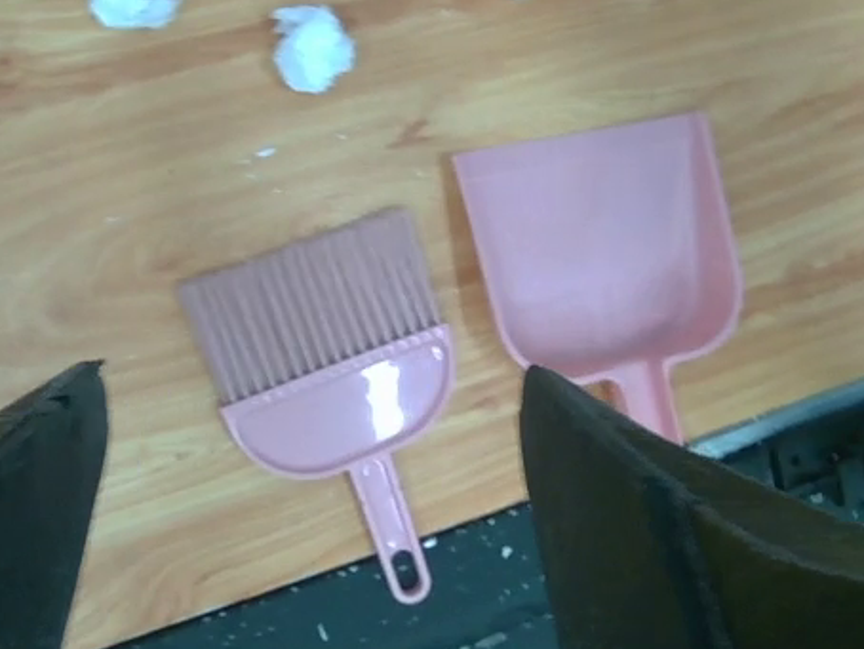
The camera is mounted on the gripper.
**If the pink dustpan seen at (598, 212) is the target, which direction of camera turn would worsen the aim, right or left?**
left

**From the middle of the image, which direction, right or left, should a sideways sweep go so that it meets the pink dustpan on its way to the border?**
right

